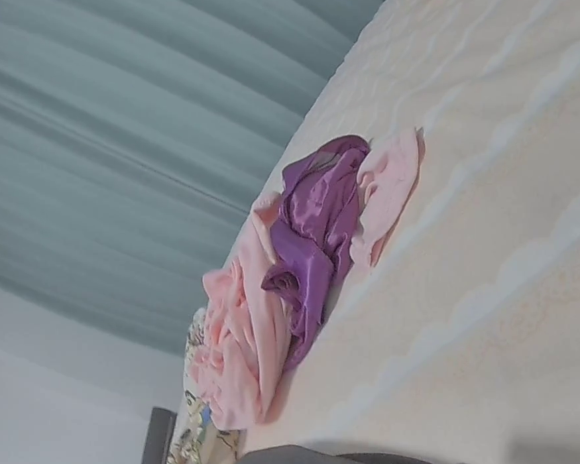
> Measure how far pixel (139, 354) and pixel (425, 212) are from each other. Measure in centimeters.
303.8cm.
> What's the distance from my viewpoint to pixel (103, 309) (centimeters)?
256.8cm.
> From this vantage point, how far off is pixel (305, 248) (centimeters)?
26.7cm.
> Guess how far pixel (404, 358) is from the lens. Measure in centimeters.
15.1cm.
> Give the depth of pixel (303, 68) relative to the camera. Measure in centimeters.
147.8cm.
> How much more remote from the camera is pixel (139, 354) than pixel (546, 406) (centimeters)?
267.5cm.
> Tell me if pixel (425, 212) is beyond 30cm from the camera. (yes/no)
No.
